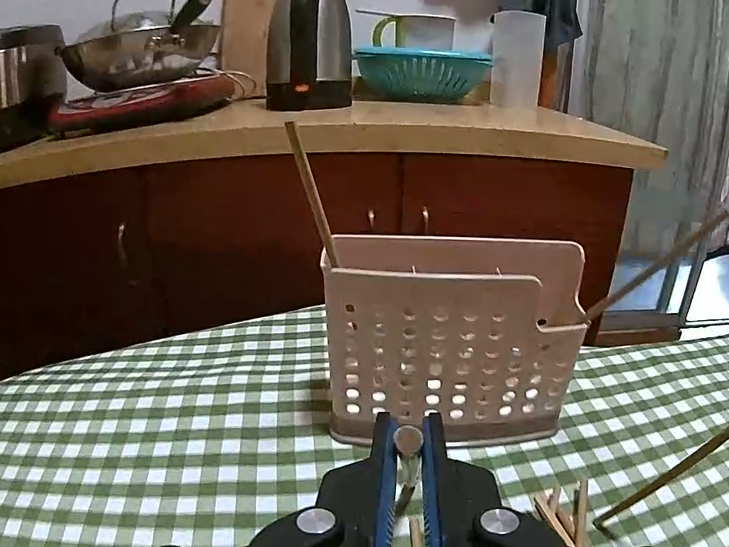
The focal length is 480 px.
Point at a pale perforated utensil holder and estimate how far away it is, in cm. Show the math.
Location: (433, 322)
Edge pixels: (327, 339), (583, 337)
Span in pixels = √((583 - 327)² + (339 - 337)²) = 256 px
Real span ≈ 17.6 cm
Depth = focal length · real span / span in pixels = 480 · 17.6 / 256 = 33.0 cm
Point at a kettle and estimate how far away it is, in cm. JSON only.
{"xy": [308, 31], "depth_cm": 62.6}
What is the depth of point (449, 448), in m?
0.35
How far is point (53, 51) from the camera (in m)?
0.63
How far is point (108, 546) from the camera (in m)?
0.24
